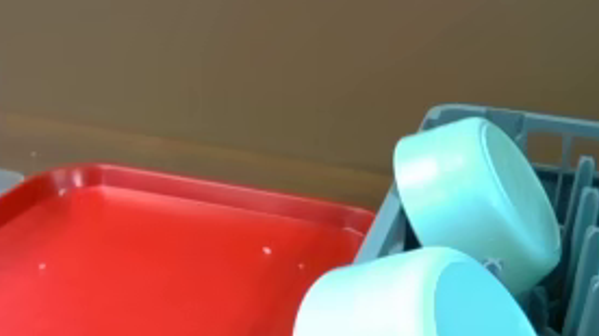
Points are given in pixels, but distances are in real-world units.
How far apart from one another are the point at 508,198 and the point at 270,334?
0.541 feet

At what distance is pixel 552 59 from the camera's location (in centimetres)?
57.6

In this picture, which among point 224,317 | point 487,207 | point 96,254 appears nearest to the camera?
point 487,207

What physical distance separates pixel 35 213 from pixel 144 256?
0.109 metres

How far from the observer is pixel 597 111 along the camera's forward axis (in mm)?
577

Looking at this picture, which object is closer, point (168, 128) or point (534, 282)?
point (534, 282)

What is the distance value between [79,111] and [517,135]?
451 mm

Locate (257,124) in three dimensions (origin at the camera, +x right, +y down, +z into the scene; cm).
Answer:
(-3.9, -4.1, 68.7)

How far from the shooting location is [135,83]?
0.715 meters

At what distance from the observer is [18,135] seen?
715mm

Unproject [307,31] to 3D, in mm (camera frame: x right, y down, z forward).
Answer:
(8, -123, 638)

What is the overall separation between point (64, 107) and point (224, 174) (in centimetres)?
21.4

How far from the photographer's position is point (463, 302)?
0.828 ft

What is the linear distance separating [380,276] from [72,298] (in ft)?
0.878

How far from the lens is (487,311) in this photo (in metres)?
0.262

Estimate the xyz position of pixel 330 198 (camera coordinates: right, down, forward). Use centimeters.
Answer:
(2.8, 2.6, 60.4)

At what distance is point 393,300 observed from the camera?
239mm

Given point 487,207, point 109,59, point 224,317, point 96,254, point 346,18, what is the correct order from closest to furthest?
point 487,207 → point 224,317 → point 96,254 → point 346,18 → point 109,59

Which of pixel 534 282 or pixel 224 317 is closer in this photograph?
pixel 534 282

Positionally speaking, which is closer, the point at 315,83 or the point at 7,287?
the point at 7,287

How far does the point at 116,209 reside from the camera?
0.567m

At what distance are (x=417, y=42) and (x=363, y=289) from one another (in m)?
0.397

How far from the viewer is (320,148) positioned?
2.215 ft
